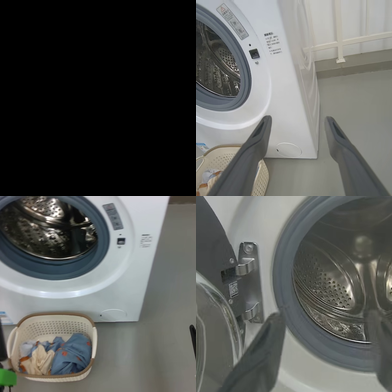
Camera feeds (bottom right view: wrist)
[request] what is distance of the point at column 274, row 301 to the camera
A) 1173 millimeters
B) 669 millimeters
C) 382 millimeters
D) 218 millimeters
[reply] C
[request] Distance, the point at column 325, row 303 to the point at column 371, row 377?
A) 317 millimeters
B) 152 millimeters
C) 73 millimeters
D) 662 millimeters
[reply] B
[request] camera to the point at column 330, row 210 longer than camera to the point at column 325, row 303?
A) Yes
B) No
[reply] B
[request] What distance is there between the point at column 327, row 310 and the point at column 274, row 301?
A) 100 millimeters
B) 48 millimeters
[reply] A
[request] 240 millimeters — is the point at column 371, row 377 closer than that to the camera?
A) No
B) Yes
[reply] A
[request] Estimate the true distance between the point at column 330, row 210 and the point at column 362, row 335.
A) 1043 millimeters
B) 226 millimeters
C) 105 millimeters
D) 485 millimeters
[reply] B
[request] Depth of the point at column 362, row 335 from the viewer?
A) 430 millimeters
B) 139 millimeters
C) 245 millimeters
D) 79 millimeters
[reply] A
